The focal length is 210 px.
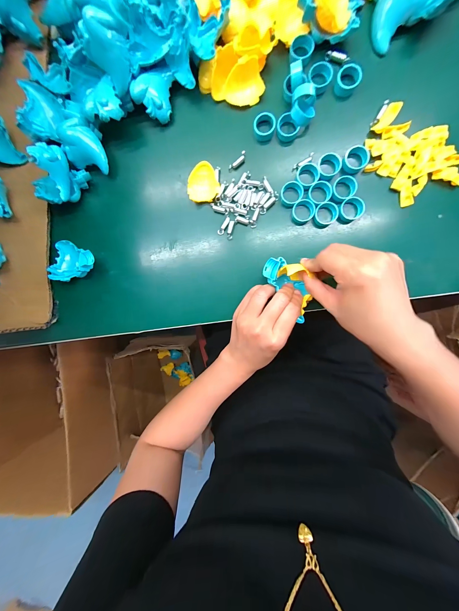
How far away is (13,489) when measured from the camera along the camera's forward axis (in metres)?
0.837

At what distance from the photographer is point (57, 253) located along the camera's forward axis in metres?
0.299

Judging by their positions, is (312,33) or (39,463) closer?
(312,33)

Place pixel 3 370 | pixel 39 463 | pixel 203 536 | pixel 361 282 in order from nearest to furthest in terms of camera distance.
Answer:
pixel 361 282 < pixel 203 536 < pixel 3 370 < pixel 39 463

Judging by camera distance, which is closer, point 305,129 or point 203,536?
point 203,536

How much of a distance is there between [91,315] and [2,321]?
14.4cm

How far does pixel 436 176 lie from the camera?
0.242 metres

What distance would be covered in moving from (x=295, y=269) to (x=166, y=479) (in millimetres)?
304

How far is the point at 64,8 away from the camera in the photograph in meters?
0.256

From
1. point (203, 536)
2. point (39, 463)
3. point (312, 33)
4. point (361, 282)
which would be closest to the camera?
point (361, 282)

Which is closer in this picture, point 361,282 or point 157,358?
point 361,282

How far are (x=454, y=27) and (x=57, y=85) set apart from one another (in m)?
0.485

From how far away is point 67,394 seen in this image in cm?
63.2

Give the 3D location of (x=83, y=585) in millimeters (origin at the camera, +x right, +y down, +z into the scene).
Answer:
(-123, 238, 181)

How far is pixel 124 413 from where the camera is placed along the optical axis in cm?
70.4

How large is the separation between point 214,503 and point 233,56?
1.611 feet

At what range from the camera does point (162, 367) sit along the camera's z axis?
3.331ft

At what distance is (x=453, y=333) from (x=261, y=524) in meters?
0.426

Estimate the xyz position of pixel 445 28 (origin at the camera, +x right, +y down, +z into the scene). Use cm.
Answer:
(24.1, -30.9, 23.8)

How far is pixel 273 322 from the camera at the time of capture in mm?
229

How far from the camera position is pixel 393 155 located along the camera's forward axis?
0.780 ft

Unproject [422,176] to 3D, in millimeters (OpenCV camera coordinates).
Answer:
(218, -146, 241)

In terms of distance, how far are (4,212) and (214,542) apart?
459 millimetres
